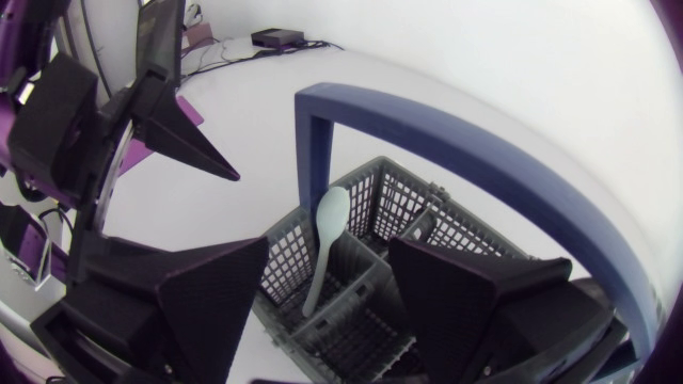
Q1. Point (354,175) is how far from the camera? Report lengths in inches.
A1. It's roughly 7.5 inches from the lens.

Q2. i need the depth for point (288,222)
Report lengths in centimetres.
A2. Its depth is about 16.3 centimetres.

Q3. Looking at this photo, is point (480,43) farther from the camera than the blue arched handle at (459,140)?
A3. yep

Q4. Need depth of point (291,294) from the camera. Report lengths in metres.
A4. It's roughly 0.215 metres from the lens.

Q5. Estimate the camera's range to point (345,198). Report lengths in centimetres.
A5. Its depth is about 15.0 centimetres.

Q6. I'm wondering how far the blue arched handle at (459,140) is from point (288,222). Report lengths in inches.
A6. That's roughly 5.1 inches.

